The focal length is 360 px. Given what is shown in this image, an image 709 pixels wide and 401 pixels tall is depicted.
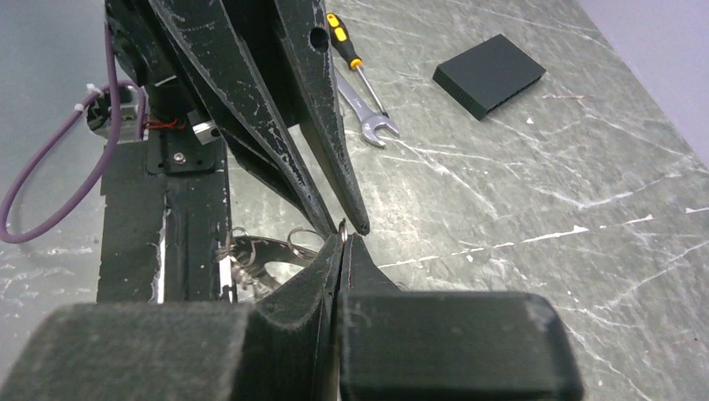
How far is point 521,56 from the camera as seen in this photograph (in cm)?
57.6

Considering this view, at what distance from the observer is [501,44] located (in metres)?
0.58

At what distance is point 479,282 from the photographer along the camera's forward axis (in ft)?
1.32

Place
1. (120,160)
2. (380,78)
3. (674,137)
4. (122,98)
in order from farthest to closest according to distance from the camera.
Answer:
1. (674,137)
2. (380,78)
3. (122,98)
4. (120,160)

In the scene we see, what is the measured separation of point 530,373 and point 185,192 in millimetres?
417

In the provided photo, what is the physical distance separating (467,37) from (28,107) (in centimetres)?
62.6

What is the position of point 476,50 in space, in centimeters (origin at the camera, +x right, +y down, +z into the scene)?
(17.9, -23.1, 56.2)

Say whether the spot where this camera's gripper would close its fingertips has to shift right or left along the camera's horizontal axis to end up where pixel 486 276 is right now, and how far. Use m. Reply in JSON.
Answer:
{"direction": "right", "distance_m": 0.146}

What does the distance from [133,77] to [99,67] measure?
16.3 cm

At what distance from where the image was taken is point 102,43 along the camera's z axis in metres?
0.47

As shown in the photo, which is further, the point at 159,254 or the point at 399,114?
the point at 399,114

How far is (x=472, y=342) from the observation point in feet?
0.10

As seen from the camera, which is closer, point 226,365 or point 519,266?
point 226,365

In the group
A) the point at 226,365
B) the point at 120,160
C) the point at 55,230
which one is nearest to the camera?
the point at 226,365

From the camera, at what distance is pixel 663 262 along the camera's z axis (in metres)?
0.46

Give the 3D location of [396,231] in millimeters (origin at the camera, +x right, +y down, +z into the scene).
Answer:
(41, 38, 415)

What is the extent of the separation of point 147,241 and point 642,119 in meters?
0.74

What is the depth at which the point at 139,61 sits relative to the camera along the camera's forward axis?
0.33 meters

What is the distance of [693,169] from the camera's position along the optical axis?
552 millimetres

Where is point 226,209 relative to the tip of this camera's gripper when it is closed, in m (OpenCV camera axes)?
(-0.141, -0.007, 0.244)

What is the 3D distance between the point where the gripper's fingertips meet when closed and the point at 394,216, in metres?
0.28

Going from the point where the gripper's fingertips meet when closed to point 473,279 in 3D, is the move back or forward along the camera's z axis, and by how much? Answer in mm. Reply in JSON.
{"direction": "forward", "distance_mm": 253}

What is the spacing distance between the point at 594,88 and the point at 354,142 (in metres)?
0.44

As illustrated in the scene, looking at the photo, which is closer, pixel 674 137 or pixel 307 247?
pixel 307 247

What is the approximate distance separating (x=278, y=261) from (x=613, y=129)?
54.8 cm

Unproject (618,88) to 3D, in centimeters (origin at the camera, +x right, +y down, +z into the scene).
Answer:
(44.4, -19.0, 61.9)

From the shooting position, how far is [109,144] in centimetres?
37.7
